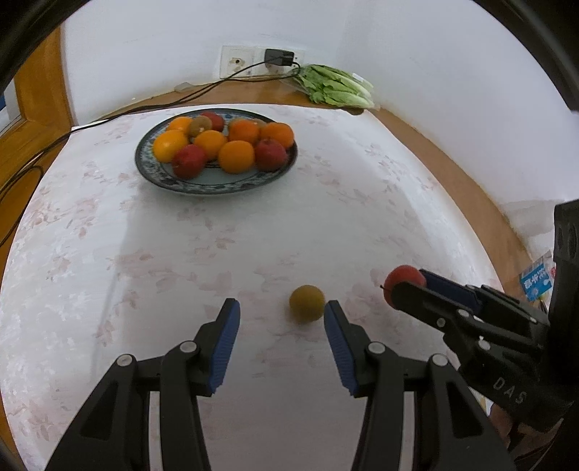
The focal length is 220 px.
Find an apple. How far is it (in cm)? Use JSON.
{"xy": [401, 273], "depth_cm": 12.7}
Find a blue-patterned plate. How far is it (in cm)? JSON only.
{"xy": [170, 179], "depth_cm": 17.8}
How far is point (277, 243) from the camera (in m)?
0.17
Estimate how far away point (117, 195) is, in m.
0.17
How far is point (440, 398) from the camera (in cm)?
4.3
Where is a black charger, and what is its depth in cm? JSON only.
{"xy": [279, 57], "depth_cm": 35.7}
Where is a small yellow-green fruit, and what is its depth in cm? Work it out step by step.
Position in the image: (307, 303)
Endpoints: (307, 284), (307, 324)
Span in the image = 324 - 284 = 40 px
Actual span ~ 2.6 cm
Distance = focal length * actual span / span in the image = 220 * 2.6 / 40 = 14.3 cm
